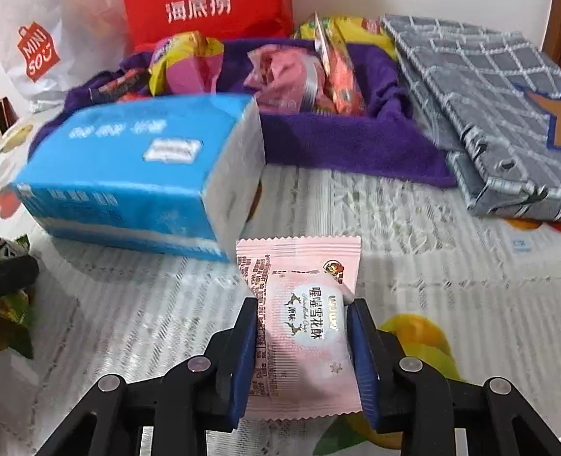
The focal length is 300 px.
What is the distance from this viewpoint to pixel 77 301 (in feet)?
0.482

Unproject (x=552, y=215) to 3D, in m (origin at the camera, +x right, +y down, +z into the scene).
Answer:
(0.185, -0.009, 0.145)

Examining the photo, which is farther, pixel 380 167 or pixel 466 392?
pixel 380 167

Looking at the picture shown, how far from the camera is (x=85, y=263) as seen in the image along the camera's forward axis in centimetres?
16.5

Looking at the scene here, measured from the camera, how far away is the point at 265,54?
0.742ft

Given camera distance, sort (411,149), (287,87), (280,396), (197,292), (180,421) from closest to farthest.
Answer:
(180,421), (280,396), (197,292), (411,149), (287,87)

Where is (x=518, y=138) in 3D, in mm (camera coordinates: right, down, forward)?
(187, -73, 178)

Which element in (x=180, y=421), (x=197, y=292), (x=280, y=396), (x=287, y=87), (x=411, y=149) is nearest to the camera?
(x=180, y=421)

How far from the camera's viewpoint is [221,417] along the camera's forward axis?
63mm

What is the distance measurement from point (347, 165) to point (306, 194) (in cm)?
3.6

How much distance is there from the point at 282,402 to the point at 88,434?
0.068 meters

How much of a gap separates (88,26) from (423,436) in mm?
523

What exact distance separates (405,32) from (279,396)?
13.37 inches

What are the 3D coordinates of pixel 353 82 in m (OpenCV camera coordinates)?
(0.055, -0.115, 0.214)

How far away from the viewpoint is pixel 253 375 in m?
0.100

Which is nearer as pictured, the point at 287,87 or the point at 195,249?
the point at 195,249

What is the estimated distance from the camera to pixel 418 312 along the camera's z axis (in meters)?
0.131

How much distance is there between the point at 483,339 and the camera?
11.6cm

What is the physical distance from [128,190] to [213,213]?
0.135 ft

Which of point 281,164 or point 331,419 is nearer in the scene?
point 331,419

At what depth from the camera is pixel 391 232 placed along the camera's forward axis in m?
0.164

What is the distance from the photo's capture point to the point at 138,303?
14.5cm
